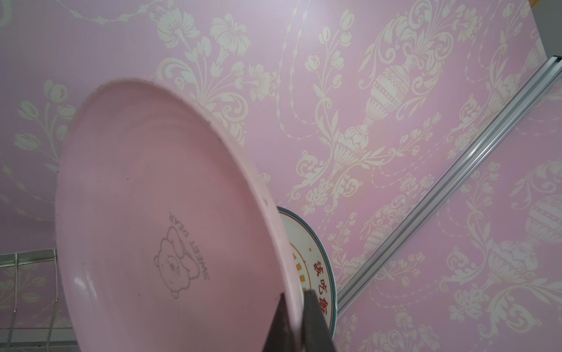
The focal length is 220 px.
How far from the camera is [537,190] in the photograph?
43.9cm

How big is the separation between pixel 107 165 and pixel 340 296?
74.2 cm

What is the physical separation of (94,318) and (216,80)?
0.906ft

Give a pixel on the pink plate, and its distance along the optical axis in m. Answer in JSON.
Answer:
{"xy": [154, 223], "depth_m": 0.145}

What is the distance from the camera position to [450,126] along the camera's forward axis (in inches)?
19.41

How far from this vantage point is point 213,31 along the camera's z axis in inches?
11.81

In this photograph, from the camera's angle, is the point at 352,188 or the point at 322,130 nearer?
the point at 322,130

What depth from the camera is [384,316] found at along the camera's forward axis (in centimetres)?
61.7

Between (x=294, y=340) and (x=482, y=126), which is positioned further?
(x=482, y=126)

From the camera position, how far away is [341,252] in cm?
61.9

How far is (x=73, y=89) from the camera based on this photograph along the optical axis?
0.294m

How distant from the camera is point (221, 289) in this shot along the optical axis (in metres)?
0.124

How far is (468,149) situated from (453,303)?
354 millimetres

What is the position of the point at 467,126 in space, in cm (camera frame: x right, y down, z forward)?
(45.0, -11.1, 50.8)

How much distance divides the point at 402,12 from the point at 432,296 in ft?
1.944

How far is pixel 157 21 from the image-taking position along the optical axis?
28.2 centimetres

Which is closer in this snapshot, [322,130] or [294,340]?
[294,340]

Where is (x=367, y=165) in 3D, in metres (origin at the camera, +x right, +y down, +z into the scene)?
(0.193, -0.020, 0.485)
